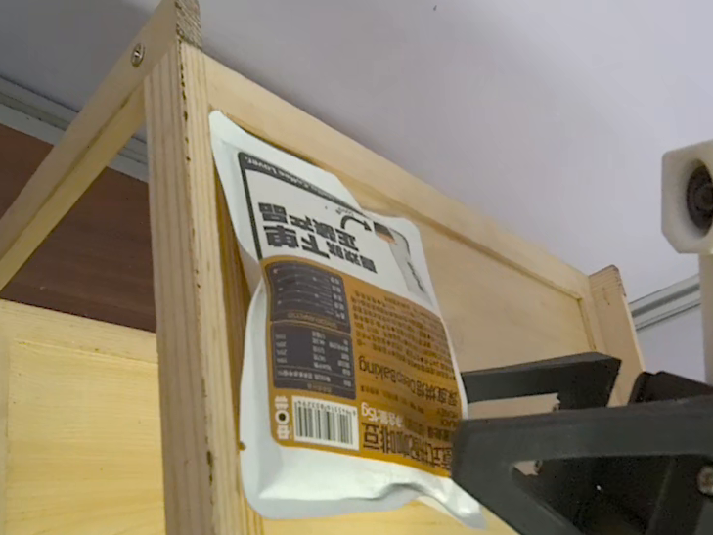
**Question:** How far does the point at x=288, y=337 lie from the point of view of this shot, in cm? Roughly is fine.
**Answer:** 18 centimetres.

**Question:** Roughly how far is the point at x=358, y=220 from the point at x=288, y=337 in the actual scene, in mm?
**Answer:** 62 millimetres.

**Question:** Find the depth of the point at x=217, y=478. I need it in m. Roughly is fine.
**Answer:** 0.15 metres.

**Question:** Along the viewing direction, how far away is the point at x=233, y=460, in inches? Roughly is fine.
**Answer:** 6 inches.

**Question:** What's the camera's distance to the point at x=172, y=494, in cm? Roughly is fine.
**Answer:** 15 centimetres.

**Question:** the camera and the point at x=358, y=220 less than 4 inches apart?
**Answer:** No.

